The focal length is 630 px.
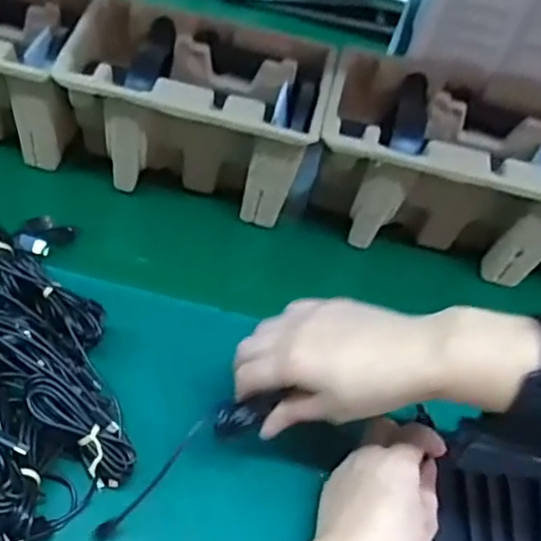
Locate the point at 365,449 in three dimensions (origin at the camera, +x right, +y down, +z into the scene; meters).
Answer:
(0.062, 0.120, 0.417)

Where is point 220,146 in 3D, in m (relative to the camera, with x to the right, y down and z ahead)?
(-0.049, -0.102, 0.596)

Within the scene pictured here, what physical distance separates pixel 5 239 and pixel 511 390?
390mm

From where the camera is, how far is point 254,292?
2.131 feet

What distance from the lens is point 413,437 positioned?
1.440ft

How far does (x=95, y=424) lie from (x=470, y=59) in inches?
18.35

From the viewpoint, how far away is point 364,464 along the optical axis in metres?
0.406

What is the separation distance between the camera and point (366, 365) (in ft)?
1.224

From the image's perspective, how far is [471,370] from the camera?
35.3 centimetres

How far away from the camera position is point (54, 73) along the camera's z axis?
53.8 cm

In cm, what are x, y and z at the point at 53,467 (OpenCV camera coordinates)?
(-15.0, 13.6, 40.3)

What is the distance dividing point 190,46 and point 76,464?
1.282 feet

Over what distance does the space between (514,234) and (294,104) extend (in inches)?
8.60

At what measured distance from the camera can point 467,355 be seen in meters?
0.357

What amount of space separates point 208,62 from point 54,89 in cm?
14.5

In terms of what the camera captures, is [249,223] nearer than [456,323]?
No

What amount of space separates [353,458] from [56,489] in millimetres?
204

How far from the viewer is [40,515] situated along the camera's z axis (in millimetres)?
378

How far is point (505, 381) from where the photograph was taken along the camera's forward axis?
346mm
